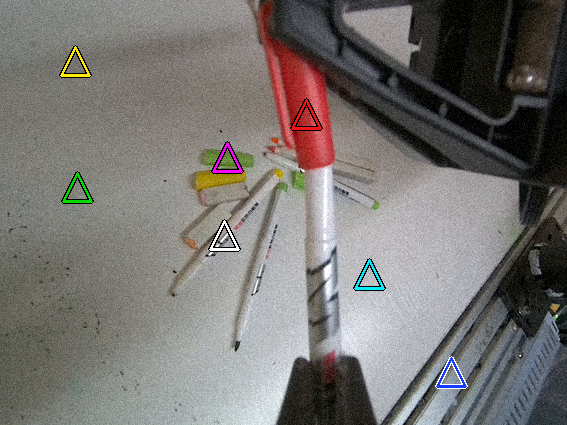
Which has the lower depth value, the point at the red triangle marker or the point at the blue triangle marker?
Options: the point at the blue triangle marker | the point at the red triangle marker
the point at the red triangle marker
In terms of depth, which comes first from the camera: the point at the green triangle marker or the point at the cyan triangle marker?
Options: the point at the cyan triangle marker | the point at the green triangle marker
the point at the green triangle marker
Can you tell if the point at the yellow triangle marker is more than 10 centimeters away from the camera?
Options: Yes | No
Yes
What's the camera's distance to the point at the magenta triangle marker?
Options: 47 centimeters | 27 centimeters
27 centimeters
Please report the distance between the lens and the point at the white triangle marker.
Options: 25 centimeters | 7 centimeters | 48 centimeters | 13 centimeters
25 centimeters
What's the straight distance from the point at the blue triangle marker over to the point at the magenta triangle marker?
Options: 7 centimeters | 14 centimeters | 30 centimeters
30 centimeters
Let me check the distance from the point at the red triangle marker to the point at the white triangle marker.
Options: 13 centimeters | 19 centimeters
19 centimeters
